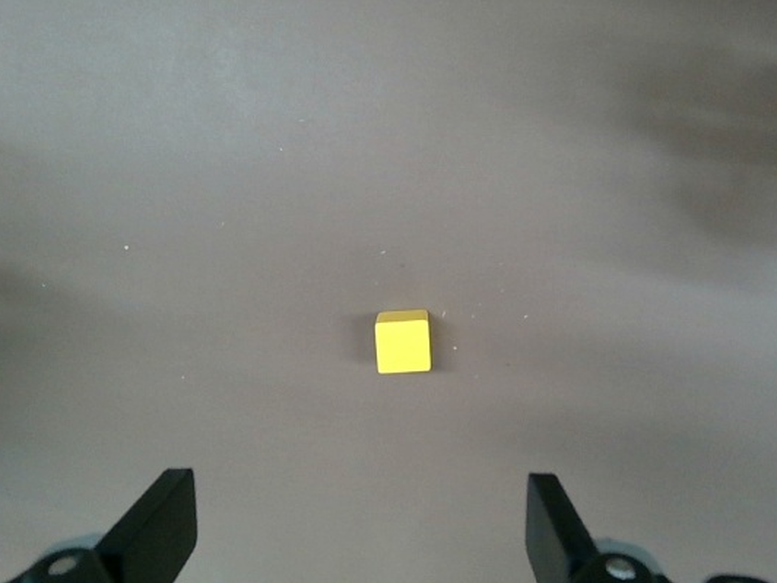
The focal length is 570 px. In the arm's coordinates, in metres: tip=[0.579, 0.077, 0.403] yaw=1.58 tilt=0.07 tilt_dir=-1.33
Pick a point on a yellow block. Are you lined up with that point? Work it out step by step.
Yellow block: at (402, 330)
Spot straight below the gripper: (418, 286)
Error right in the image ≈ -0.013 m
Error up in the image ≈ -0.034 m
Image right, in the arm's axes = (cos(yaw), sin(yaw)) = (cos(1.58), sin(1.58)) = (-0.009, 1.000)
Image up, in the arm's axes = (-sin(yaw), cos(yaw)) = (-1.000, -0.009)
Move = error right · image right + error up · image up = -0.013 · (-0.009, 1.000) + (-0.034) · (-1.000, -0.009) = (0.034, -0.013) m
Goal = tip + move = (0.579, 0.077) + (0.034, -0.013) = (0.613, 0.064) m
Distance to move = √(0.034² + (-0.013)²) = 0.036 m
Lined up (within 0.02 m)? 0.036 ≥ 0.02, so no
